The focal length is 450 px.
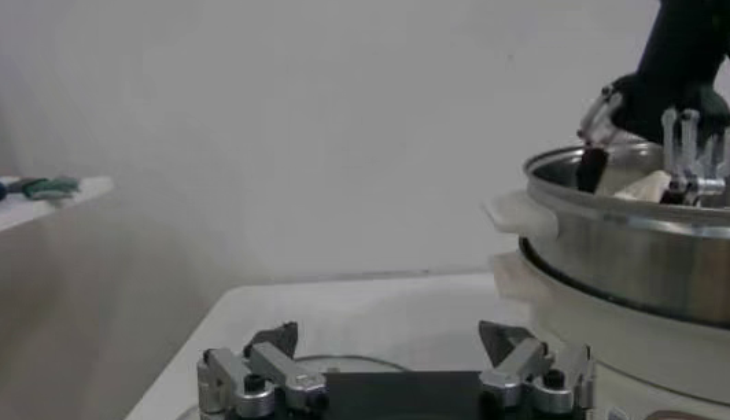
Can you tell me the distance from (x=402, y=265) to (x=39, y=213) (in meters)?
0.496

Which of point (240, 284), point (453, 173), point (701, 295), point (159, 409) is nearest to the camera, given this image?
point (701, 295)

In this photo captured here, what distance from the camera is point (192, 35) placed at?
2.198 ft

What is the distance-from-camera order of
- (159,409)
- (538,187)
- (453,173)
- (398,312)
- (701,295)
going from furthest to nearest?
1. (453,173)
2. (398,312)
3. (159,409)
4. (538,187)
5. (701,295)

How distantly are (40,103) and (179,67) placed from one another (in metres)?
0.236

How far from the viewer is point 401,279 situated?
0.731 meters

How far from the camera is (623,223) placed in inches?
11.52

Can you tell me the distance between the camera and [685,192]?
1.042 ft

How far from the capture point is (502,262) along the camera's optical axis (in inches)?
16.34

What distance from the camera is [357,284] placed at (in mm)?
720

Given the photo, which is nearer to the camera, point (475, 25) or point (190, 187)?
point (475, 25)

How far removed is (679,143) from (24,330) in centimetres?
101.9

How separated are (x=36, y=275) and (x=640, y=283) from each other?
0.905 m

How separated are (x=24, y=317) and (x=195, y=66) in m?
0.564

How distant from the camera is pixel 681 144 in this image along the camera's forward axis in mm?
327

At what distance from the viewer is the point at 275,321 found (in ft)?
2.080

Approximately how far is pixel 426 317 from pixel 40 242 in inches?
26.22

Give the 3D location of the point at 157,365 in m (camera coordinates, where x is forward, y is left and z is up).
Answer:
(0.819, 0.384, -0.287)

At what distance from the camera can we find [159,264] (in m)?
0.766

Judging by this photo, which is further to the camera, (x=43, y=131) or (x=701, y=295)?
(x=43, y=131)

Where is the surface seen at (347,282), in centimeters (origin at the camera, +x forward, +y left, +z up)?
(73.4, 2.8, -11.7)

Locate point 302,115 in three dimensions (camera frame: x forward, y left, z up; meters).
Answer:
(0.691, 0.094, 0.141)

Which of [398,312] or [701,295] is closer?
[701,295]
